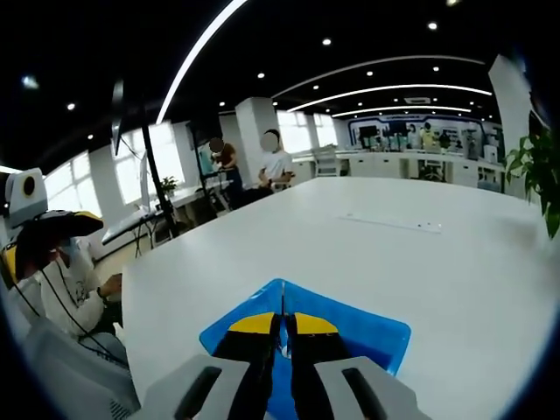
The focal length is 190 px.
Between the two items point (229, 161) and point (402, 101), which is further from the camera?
point (402, 101)

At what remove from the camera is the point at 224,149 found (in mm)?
2282

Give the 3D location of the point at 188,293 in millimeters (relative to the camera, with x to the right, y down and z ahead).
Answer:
(-178, 129, 300)

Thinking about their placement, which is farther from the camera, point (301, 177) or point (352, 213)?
point (301, 177)

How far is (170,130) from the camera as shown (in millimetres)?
3449

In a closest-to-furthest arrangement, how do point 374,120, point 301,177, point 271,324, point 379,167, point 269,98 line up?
point 271,324, point 379,167, point 301,177, point 269,98, point 374,120

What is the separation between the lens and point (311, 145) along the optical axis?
5856mm

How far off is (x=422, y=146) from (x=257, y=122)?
4428 mm

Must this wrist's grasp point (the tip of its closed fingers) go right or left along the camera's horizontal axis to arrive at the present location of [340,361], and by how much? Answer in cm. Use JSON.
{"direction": "right", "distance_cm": 1.7}

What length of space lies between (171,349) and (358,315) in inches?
9.67

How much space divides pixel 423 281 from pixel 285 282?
21.1 centimetres

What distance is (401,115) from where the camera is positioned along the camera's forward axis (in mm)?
4415

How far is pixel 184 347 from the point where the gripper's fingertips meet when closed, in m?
0.184

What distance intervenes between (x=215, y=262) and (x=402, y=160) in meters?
2.752

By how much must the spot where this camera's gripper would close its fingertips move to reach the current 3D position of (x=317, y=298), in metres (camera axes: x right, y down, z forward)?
(0.032, 0.016, 0.055)

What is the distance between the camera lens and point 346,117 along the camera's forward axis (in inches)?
219.36

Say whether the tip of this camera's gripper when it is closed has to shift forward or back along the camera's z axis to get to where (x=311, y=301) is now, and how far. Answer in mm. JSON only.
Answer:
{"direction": "forward", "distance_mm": 62}

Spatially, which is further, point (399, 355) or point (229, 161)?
point (229, 161)

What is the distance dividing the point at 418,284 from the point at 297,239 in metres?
0.282

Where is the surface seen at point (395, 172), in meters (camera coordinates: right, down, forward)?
(1.540, -0.711, 2.106)

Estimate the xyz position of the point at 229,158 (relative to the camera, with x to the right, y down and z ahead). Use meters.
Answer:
(-0.720, -0.899, 2.326)

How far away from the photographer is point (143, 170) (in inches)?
23.39

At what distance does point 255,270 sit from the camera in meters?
0.342

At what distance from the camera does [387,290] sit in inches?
8.79

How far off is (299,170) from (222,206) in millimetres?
1566

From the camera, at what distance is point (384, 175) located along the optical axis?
88.20 inches

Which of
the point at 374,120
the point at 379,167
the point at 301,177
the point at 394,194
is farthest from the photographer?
the point at 374,120
